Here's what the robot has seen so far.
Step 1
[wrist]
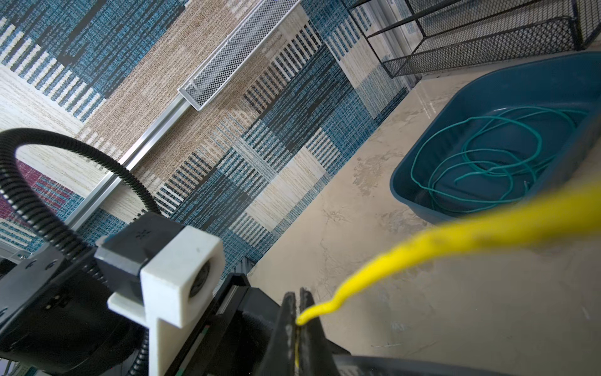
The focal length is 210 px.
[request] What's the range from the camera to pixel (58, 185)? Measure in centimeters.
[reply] I'd estimate 48.2 cm.
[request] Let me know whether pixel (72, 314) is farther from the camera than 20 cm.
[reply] No
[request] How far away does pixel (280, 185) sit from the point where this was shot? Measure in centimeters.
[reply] Maybe 63.6 cm.
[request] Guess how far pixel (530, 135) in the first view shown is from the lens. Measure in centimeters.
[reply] 29.2 cm, roughly.
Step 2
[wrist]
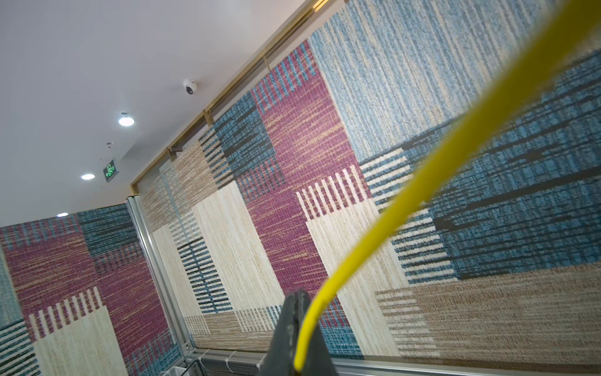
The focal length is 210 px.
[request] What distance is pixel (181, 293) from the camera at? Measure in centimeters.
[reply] Looks like 72.1 cm.
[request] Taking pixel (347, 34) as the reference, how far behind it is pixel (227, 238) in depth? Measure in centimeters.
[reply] by 22.0 cm
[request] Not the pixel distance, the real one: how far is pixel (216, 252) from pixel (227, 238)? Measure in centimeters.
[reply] They're about 6.8 cm apart.
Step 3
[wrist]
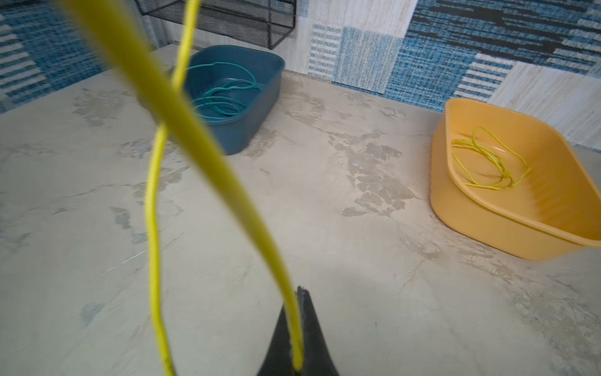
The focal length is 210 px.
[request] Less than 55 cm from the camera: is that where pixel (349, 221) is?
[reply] Yes
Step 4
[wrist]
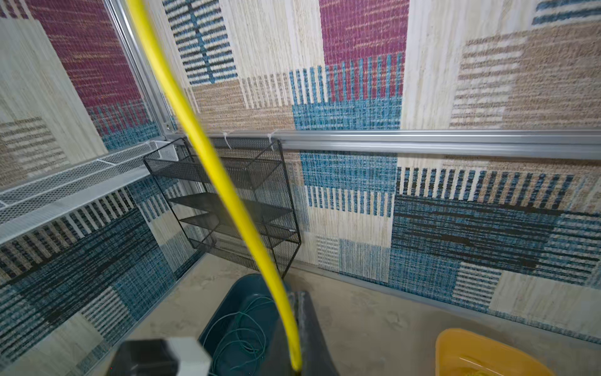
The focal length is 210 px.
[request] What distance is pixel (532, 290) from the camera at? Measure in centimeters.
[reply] Its depth is about 42.3 cm.
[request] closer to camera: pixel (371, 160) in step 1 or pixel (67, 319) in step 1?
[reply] It's pixel (67, 319) in step 1.
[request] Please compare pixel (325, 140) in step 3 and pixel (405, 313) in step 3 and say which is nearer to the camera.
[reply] Pixel (405, 313) in step 3, I think.
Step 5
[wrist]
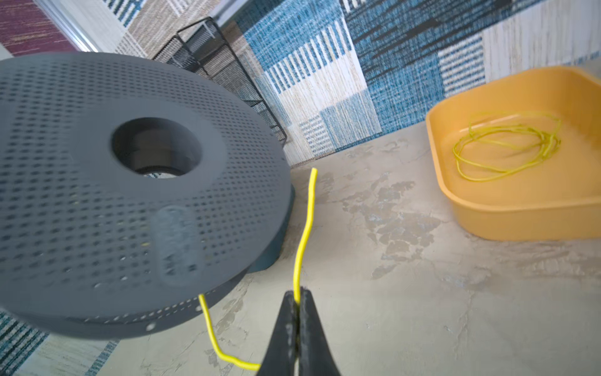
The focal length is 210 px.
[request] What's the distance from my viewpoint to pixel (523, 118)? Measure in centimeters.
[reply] Approximately 32.3 cm.
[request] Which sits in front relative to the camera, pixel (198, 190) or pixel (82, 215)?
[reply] Pixel (82, 215), it seems.
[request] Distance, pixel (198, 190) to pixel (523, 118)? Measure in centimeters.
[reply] Around 46.2 cm.
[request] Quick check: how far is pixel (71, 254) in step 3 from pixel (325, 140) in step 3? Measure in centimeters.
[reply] About 34.6 cm.
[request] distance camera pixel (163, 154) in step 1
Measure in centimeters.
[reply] Somewhere near 52.7 cm.
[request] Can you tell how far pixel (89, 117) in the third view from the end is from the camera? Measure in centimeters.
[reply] Somewhere near 35.5 cm.
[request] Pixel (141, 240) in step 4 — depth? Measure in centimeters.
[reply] Roughly 61.9 cm from the viewpoint.
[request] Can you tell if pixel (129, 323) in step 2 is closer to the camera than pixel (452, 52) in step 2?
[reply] No
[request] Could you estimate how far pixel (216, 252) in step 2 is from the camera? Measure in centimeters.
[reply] Roughly 58.4 cm from the viewpoint.
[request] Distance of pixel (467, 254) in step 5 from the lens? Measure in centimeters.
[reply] Pixel (467, 254) in step 5 sits about 23.9 cm away.
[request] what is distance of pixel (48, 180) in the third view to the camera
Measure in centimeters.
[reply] It's 27.0 cm away.
